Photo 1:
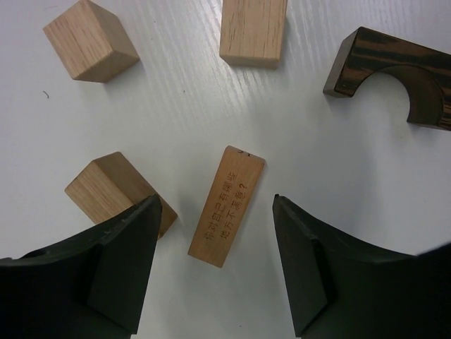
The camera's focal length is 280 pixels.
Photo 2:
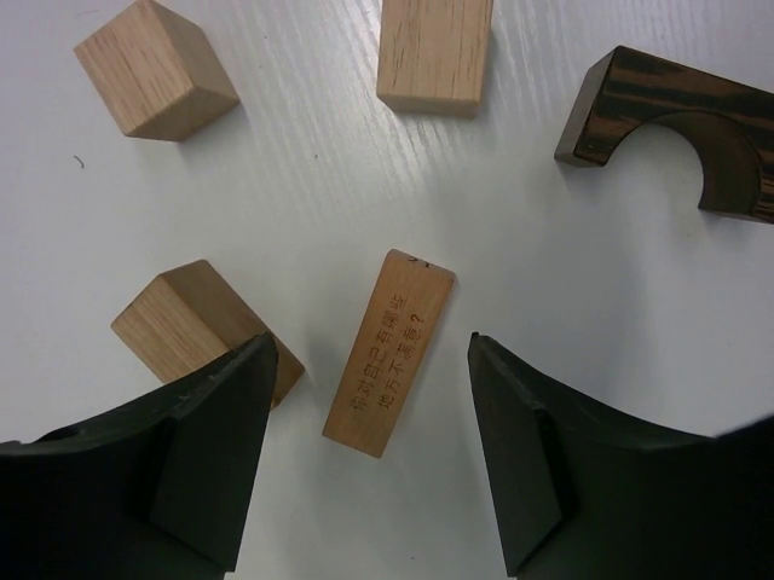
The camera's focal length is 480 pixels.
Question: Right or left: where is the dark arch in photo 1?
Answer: Right

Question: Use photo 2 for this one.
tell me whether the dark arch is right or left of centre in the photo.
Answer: Right

